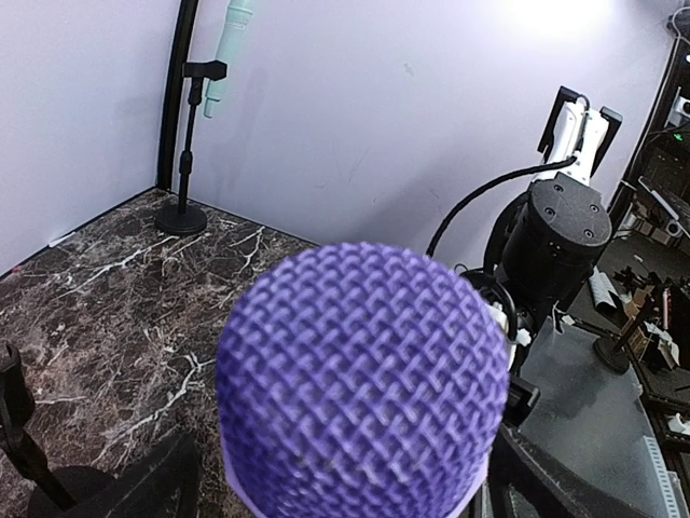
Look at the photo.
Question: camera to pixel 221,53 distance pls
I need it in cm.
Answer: ~53.6 cm.

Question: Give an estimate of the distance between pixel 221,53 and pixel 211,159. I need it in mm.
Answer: ~327 mm.

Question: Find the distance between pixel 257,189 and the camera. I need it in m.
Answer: ~0.836 m.

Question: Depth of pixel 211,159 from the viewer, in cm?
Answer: ~82.8 cm.

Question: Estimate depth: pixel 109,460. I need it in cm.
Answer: ~29.4 cm.

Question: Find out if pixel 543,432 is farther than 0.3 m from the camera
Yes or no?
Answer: Yes.

